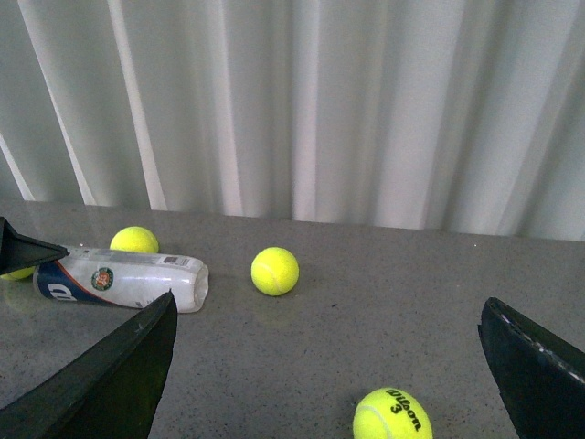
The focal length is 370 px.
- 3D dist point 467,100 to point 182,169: 53.0 centimeters
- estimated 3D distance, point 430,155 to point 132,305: 52.4 centimeters
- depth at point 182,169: 71.8 centimeters
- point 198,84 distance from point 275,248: 32.8 centimeters
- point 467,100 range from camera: 59.9 centimeters
